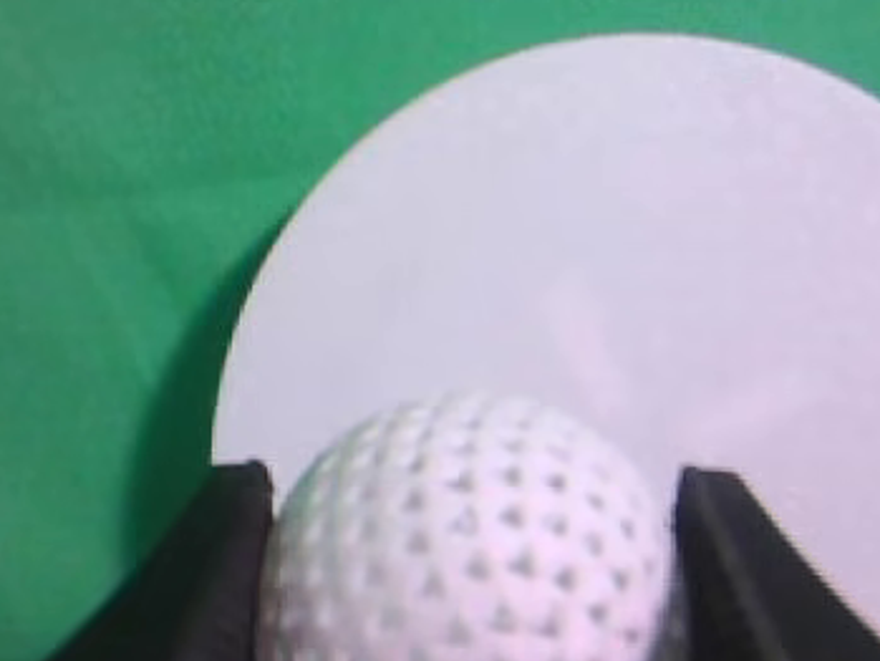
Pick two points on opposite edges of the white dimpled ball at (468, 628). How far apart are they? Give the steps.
True span: about 3.5 cm
Edges: (260, 628), (682, 628)
Apparent span = 682 - 260 = 422 px
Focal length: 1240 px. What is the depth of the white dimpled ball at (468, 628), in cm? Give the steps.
Depth = focal length * true span / apparent span = 1240 * 3.5 / 422 = 10.3 cm
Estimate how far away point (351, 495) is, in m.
0.105
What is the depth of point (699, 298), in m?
0.181
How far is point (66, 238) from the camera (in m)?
0.205
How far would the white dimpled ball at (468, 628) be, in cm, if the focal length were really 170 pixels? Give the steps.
Depth = focal length * true span / apparent span = 170 * 3.5 / 422 = 1.4 cm
